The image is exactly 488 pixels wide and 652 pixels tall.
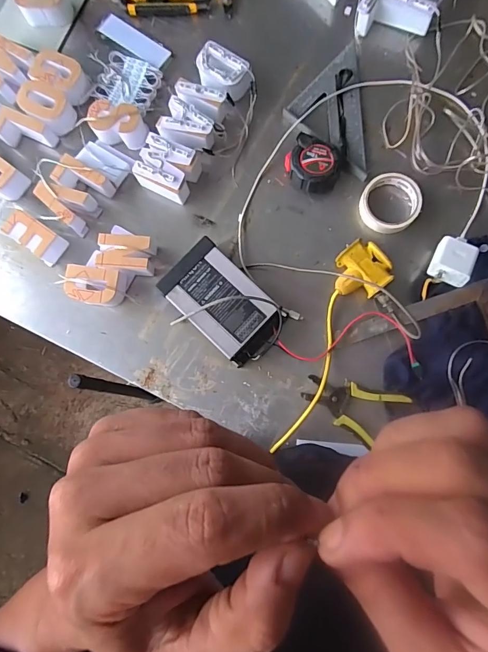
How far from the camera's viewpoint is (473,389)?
0.57 metres

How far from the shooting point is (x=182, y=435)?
0.481 ft

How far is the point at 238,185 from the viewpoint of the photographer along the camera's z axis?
0.67 metres

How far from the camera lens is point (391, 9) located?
65.9 cm

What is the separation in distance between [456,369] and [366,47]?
56.9 cm

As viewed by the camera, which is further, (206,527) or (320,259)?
(320,259)

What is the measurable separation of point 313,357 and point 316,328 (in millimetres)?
46

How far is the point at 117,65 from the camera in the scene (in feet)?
2.29

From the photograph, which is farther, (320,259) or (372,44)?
(372,44)

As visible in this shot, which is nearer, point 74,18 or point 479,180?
point 479,180

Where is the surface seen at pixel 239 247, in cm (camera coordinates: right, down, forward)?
(-0.8, -12.8, 65.3)

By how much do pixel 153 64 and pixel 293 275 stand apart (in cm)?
44.2

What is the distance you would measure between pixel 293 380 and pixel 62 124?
0.58 meters

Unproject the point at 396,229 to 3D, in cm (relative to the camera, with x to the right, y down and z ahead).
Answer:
(24.2, -15.3, 63.9)

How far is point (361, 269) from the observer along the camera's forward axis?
1.979 feet

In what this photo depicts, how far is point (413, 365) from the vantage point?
1.977ft

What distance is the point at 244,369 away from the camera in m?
0.62

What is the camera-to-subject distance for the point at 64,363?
4.722 ft

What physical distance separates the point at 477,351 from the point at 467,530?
1.796ft

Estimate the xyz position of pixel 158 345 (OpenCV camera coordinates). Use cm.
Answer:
(-13.8, 3.1, 64.1)

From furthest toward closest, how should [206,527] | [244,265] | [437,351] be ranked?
[244,265], [437,351], [206,527]

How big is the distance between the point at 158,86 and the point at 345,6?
0.36m

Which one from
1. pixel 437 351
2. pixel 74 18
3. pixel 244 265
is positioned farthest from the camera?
pixel 74 18
